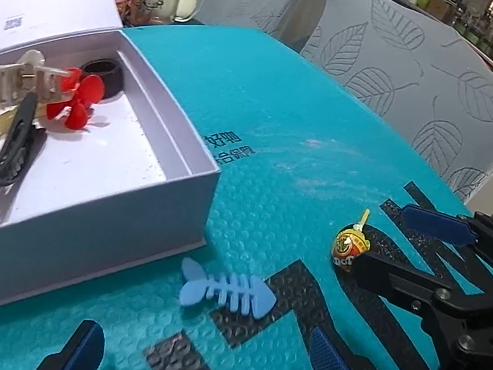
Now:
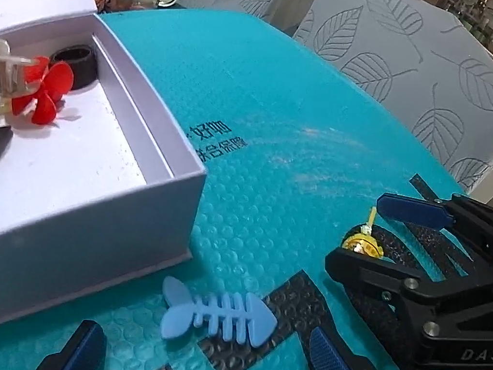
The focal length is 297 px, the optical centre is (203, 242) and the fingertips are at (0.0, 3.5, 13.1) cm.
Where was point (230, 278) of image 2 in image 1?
[237, 262]
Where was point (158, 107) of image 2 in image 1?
[179, 116]
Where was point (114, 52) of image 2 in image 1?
[139, 66]
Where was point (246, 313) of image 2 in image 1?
[250, 290]
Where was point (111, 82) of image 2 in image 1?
[136, 94]
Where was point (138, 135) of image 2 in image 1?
[160, 140]
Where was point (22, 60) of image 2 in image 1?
[58, 71]
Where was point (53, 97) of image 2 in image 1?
[85, 105]
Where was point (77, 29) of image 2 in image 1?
[104, 44]
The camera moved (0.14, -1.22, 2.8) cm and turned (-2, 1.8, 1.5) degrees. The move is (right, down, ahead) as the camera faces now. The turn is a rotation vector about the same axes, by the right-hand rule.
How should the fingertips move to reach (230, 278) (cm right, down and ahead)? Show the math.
In image 1: (237, 262)
Lens distortion: small
With the camera's turn undone = (237, 262) rotated by (2, -1.8, -1.5) degrees = (228, 251)
Shift in y = 251 - 278 = -27 px
Pixels from centre = 251 - 242 = 9 px
Depth = (focal length * move down - pixels from centre * move ahead) / shift = (297 * (-1.22) - 9 * 2.8) / (-27) = (-362.34 - 25.2) / (-27) = -387.54 / (-27) = 14.4 cm
Right of the camera = (x - centre x) * depth / focal length = (230 - 203) * 14.4 / 297 = 1.3 cm
Down from the camera = (y - centre y) * depth / focal length = (278 - 242) * 14.4 / 297 = 1.7 cm
From the fingertips = (right, down, depth) - fingertips = (1.3, 1.7, 14.4) - (0.0, 3.5, 13.1) = (1.3, -1.8, 1.3) cm
Between the fingers? no
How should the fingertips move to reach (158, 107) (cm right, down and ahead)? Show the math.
In image 1: (179, 116)
Lens distortion: too large to triangulate
Depth ≈ 12.1 cm
Right of the camera ≈ -2.0 cm
Down from the camera ≈ -6.0 cm
From the fingertips = (right, down, depth) - fingertips = (-2.0, -6.0, 12.1) - (0.0, 3.5, 13.1) = (-2.0, -9.5, -1.0) cm
Between the fingers? no
